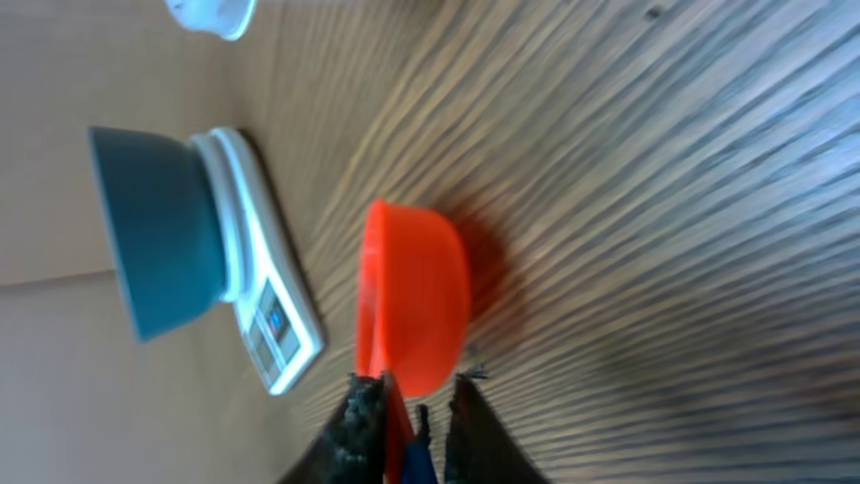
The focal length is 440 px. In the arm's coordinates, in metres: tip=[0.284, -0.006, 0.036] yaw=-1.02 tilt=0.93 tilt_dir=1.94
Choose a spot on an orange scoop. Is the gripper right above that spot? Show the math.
Orange scoop: pixel (413, 276)
Going straight down, the gripper lands at: (567, 333)
Gap right in the picture ≈ -0.031 m
Gap up in the picture ≈ 0.015 m
Picture right, in the arm's axes = (cos(yaw), sin(yaw)) = (cos(-1.02), sin(-1.02)) = (0.523, -0.852)
Picture up, in the arm's axes = (-sin(yaw), cos(yaw)) = (0.852, 0.523)
Move = gap right × picture right + gap up × picture up = -0.031 × (0.523, -0.852) + 0.015 × (0.852, 0.523) = (-0.003, 0.034) m
Target = tip + move = (0.284, -0.006) + (-0.003, 0.034) = (0.281, 0.028) m
Length of the move = √((-0.003)² + 0.034²) = 0.034 m
Lined up (within 0.02 m)? 0.034 ≥ 0.02, so no
